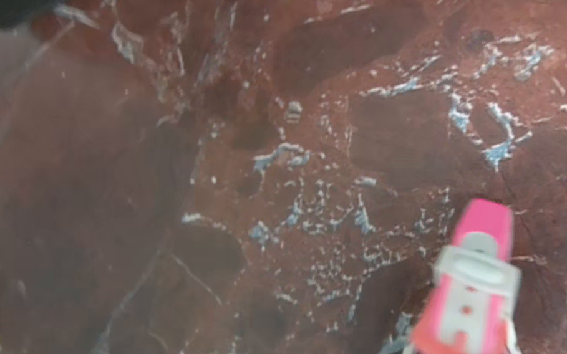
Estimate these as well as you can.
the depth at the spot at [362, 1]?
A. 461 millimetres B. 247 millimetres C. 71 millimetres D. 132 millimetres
D
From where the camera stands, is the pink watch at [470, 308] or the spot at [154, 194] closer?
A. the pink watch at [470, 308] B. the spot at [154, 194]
A
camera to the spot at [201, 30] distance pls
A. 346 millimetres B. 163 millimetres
B
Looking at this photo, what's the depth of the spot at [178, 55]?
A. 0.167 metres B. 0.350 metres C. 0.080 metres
A
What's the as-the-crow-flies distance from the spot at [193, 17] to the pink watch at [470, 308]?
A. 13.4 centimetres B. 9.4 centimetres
A
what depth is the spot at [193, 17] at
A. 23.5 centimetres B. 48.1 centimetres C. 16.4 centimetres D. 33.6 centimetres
C
